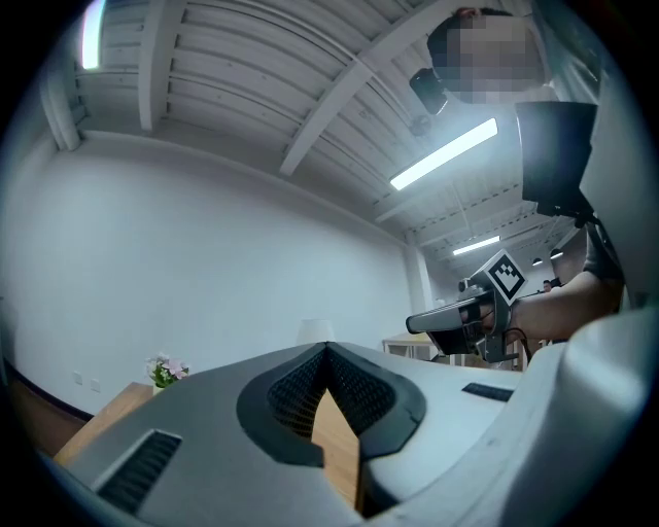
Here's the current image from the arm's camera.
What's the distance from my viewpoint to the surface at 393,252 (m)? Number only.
2.84
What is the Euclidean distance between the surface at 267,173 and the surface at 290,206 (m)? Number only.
0.44
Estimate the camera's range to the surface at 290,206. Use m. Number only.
1.67
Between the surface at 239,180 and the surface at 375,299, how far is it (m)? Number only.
2.22
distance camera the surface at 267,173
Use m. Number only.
1.45
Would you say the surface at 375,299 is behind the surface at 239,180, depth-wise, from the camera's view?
yes
